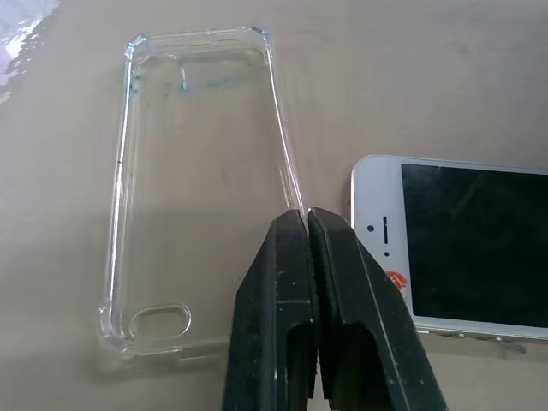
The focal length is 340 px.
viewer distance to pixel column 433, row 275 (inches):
4
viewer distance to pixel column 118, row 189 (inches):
4
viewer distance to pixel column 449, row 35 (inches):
6
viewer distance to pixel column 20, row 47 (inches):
6
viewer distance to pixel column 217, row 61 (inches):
5
